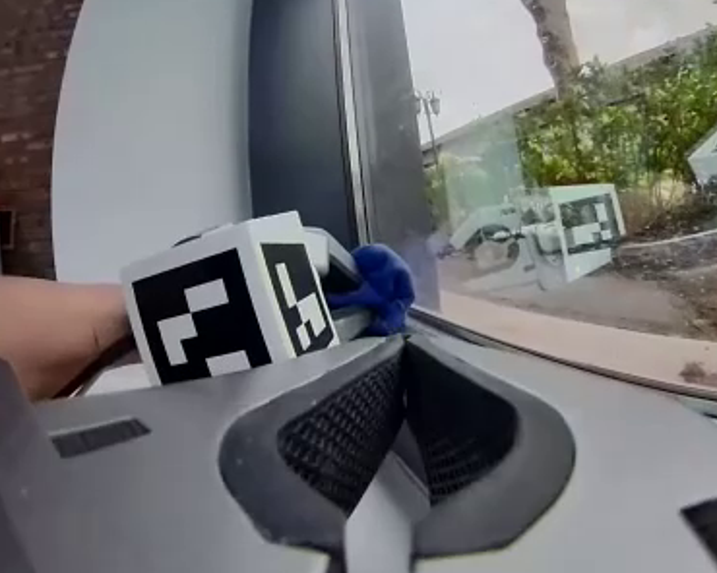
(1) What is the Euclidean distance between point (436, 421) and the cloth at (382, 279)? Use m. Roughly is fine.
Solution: Approx. 0.16 meters.
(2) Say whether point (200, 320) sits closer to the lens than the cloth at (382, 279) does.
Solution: Yes.
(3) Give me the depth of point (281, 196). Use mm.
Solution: Approx. 337 millimeters.
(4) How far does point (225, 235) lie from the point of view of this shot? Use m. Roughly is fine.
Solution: Approx. 0.09 meters.
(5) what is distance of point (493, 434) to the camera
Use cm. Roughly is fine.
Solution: Approx. 7 centimeters.
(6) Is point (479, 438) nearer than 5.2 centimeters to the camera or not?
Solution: No.
